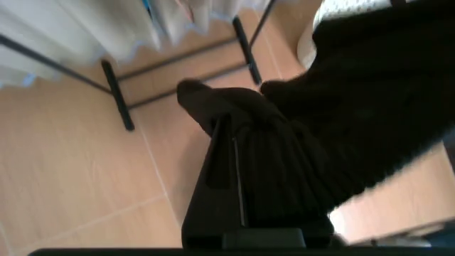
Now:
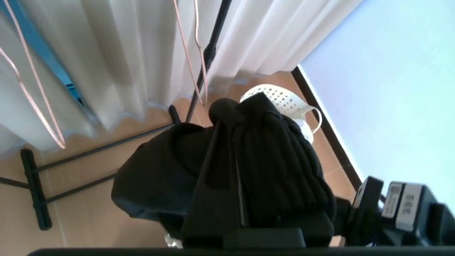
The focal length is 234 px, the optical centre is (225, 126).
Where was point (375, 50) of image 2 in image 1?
out of view
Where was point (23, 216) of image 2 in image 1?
[111, 119]
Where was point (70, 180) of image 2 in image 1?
[144, 91]
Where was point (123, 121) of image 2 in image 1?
[187, 34]
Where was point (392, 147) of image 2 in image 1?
out of view
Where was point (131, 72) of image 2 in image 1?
out of view
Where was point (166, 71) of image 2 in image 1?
out of view
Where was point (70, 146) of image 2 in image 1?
[140, 57]
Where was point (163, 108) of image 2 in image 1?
[227, 20]
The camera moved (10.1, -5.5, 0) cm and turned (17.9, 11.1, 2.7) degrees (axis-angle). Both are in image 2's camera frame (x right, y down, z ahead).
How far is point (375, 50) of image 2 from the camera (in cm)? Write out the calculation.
Match in image 1: out of view, so can't triangulate
Depth ≈ 121.3 cm
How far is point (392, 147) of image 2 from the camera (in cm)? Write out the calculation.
Match in image 1: out of view, so can't triangulate
Depth ≈ 130.1 cm
